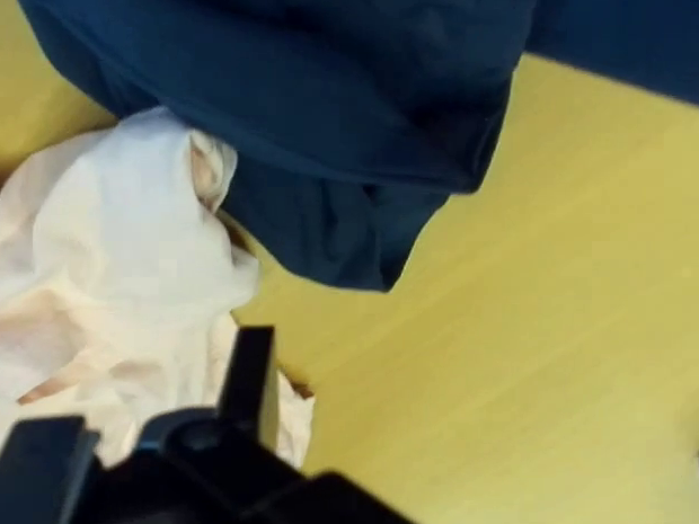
[request] How far away from the viewer does the spot at pixel (0,157) sit, in centimetres? Answer in JSON.
[reply] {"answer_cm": 34.1}
[request] I want to know how far the spot at pixel (339,249) is from the camera. (Unit: centimetres) Answer in JSON.
[reply] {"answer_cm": 39.1}
[request] Checking: how far is the spot at pixel (586,367) from my camera right now, in centimetres? Answer in JSON.
[reply] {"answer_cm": 54.9}
